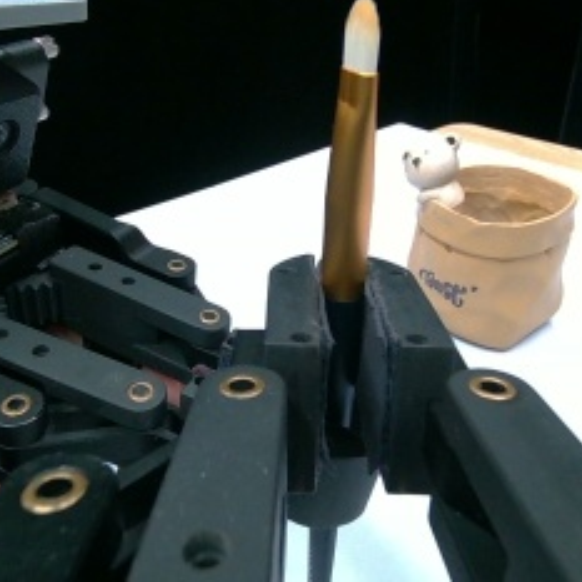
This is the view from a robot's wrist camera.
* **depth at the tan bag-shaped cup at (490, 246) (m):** 0.257
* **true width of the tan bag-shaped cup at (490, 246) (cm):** 7.3
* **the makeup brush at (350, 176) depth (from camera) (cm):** 8.8
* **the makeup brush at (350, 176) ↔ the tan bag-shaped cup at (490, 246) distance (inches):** 7.5
